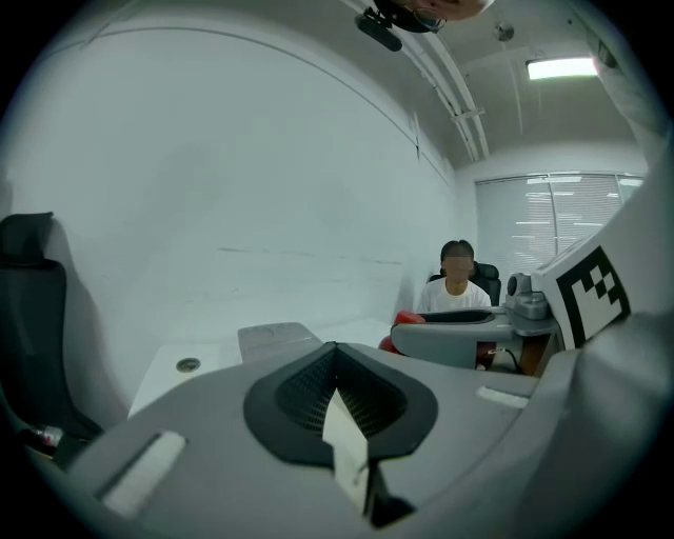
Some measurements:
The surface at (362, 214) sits 78.1 centimeters from the camera.
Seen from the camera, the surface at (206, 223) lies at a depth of 39.8 centimeters.
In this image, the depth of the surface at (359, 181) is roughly 75.4 centimeters.
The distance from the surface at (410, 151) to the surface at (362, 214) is 88.2 centimeters.
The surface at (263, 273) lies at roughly 52.2 centimeters from the camera.
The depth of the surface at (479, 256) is 171.7 centimeters.
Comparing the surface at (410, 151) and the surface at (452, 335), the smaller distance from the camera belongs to the surface at (452, 335).
